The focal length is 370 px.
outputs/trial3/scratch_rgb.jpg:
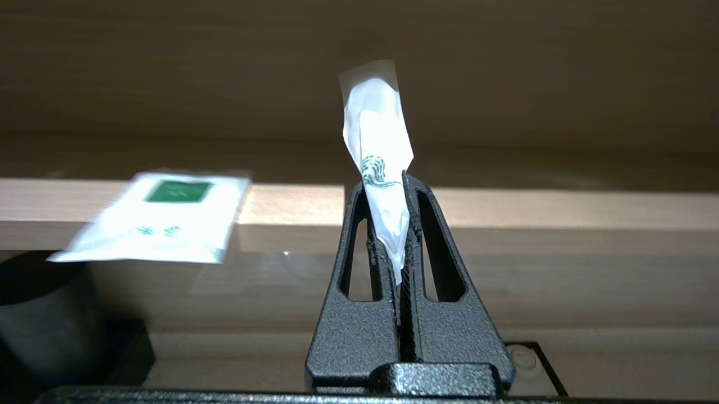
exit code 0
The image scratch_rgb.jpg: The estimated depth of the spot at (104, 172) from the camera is 29.2cm.
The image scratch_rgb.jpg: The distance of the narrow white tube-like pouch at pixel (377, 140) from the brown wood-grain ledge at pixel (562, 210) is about 20.8cm.
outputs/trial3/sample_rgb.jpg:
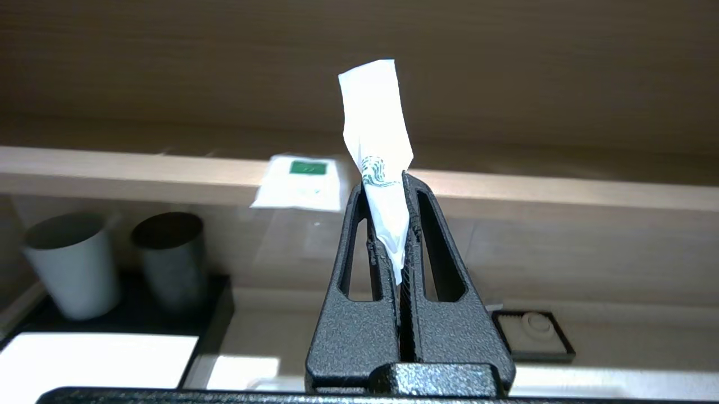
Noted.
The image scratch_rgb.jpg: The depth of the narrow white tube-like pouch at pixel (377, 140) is 12.8cm.
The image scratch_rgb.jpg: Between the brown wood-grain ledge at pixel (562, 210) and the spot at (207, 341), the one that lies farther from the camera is the spot at (207, 341).
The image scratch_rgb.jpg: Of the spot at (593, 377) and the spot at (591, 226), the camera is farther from the spot at (593, 377).
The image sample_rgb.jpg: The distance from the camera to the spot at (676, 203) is 35.2cm.
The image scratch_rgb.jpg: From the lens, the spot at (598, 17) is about 33.6cm away.
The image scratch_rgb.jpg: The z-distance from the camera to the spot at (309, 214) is 24.0cm.
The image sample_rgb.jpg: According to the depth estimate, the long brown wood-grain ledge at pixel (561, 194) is 35.3cm from the camera.
